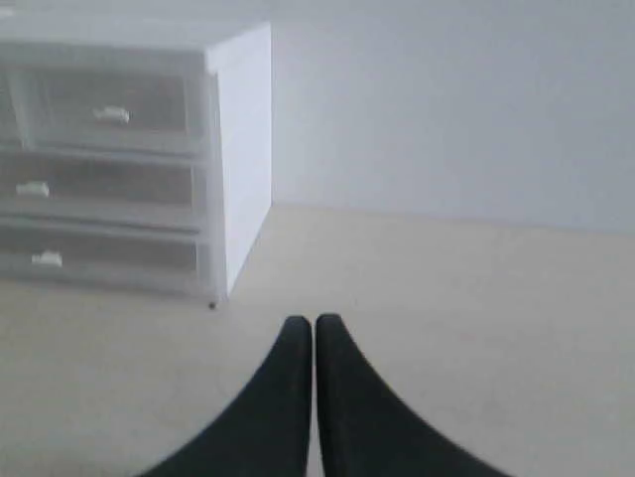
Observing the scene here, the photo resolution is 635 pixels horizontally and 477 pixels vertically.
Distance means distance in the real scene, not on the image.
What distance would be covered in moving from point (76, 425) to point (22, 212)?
231 millimetres

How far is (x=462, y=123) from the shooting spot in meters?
0.639

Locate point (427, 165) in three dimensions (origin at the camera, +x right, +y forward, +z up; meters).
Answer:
(0.152, 0.668, 0.071)

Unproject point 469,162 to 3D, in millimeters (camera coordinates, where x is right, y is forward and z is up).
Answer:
(207, 660, 74)

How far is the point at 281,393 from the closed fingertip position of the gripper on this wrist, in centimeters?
3.9

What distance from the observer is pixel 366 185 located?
69.1 cm

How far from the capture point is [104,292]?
20.13 inches

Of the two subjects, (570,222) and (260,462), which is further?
(570,222)

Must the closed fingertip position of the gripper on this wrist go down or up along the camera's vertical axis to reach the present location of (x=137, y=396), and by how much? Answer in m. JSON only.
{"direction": "down", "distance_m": 0.109}

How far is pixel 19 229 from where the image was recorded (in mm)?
494

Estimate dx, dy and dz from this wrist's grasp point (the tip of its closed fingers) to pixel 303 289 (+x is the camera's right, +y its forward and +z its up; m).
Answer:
(-0.013, 0.410, -0.046)

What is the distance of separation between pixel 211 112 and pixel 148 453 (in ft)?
0.885

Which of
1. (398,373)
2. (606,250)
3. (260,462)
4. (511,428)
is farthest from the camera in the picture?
(606,250)

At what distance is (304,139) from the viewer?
26.51 inches

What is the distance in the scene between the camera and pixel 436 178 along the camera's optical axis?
67.5 cm

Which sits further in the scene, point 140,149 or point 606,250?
point 606,250

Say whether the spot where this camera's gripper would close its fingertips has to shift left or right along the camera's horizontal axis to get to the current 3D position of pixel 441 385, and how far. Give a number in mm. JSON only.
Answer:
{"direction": "right", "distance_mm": 105}

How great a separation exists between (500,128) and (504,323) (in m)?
0.269

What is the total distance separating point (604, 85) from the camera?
600 mm

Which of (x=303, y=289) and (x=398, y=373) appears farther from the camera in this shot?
(x=303, y=289)

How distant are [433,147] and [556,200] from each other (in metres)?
0.183

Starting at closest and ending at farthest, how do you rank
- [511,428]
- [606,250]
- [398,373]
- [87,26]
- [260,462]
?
[260,462]
[511,428]
[398,373]
[87,26]
[606,250]

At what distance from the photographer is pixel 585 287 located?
557 millimetres

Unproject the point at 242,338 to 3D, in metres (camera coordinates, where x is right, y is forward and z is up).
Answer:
(-0.068, 0.455, -0.112)

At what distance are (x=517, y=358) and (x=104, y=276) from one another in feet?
1.348

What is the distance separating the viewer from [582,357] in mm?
450

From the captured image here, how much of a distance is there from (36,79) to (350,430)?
1.501 feet
